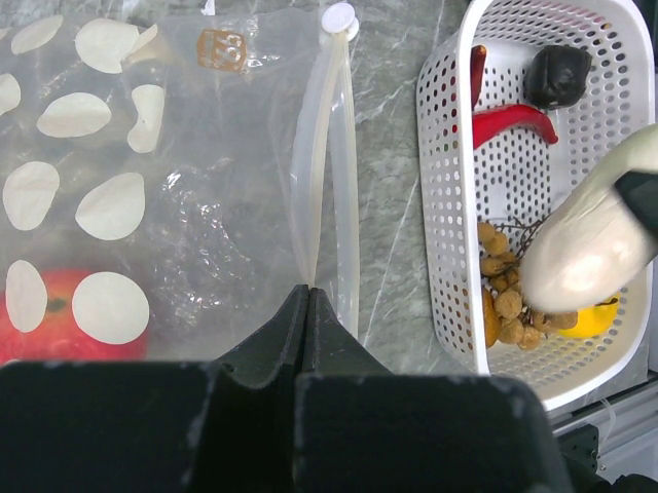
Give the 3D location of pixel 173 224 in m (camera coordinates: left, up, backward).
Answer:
(0.109, 0.017, -0.284)

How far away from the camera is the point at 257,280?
30.9 centimetres

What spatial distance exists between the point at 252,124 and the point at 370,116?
4.20 inches

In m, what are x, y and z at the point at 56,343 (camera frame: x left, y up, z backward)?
(0.157, -0.055, -0.230)

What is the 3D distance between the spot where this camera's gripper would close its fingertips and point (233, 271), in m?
0.165

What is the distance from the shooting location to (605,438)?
55.0 cm

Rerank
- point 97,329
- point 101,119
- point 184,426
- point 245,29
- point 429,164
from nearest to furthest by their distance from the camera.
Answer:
point 184,426
point 97,329
point 101,119
point 245,29
point 429,164

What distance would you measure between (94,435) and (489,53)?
1.477ft

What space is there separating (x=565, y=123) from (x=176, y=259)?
16.59 inches

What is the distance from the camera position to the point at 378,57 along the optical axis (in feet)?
1.133

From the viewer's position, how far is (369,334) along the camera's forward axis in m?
0.368

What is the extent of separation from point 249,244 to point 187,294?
0.187ft

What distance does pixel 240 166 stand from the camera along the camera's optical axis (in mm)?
300

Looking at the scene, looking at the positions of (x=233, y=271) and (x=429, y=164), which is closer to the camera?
(x=233, y=271)

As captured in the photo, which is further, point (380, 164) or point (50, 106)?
point (380, 164)

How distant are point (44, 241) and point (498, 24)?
39.3 cm

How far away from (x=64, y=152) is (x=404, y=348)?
0.318 meters

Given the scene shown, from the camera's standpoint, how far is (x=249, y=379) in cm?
6.8

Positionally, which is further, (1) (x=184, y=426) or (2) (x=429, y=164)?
(2) (x=429, y=164)

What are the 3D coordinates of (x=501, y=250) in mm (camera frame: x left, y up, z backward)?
(-166, -1, -383)

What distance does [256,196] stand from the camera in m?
0.304

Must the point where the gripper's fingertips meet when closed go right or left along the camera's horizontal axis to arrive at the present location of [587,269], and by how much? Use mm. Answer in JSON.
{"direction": "right", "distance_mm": 148}

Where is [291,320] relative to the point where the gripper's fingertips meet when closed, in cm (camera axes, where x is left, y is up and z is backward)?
(0.4, -0.1, 4.3)

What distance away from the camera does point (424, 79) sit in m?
0.339

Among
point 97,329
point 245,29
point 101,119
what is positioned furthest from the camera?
point 245,29

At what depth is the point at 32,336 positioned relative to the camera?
9.09 inches

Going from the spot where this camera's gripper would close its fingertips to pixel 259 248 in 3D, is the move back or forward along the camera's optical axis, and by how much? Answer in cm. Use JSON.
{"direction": "forward", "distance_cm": 15.9}
